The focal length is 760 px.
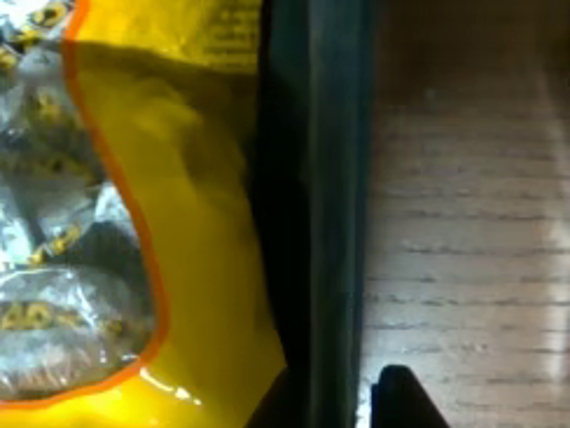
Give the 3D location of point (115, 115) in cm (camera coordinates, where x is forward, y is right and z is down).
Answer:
(9.8, -2.1, -1.3)

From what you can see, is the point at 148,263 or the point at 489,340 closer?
the point at 148,263

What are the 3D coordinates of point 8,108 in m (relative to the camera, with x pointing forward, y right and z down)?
(0.097, -0.035, -0.013)

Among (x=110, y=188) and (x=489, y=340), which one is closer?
(x=110, y=188)

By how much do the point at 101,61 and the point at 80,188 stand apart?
0.016m

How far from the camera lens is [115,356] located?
0.330ft

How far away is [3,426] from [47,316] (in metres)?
0.017

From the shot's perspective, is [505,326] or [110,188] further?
[505,326]

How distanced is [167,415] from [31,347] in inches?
0.77

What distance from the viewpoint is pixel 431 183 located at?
0.431ft

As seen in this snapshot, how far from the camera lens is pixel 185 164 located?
10.0 centimetres

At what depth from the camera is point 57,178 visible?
10.0cm

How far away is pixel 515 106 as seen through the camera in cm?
12.5

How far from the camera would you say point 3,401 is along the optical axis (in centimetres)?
10.3

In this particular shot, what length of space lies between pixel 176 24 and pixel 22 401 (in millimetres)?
53

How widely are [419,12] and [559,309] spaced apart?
60mm

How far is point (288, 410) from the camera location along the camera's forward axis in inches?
3.18

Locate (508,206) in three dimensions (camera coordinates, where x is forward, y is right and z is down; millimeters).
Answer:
(132, 39, -1)

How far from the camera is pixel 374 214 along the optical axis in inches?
5.27

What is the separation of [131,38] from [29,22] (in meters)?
0.012

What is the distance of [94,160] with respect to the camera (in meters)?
0.099
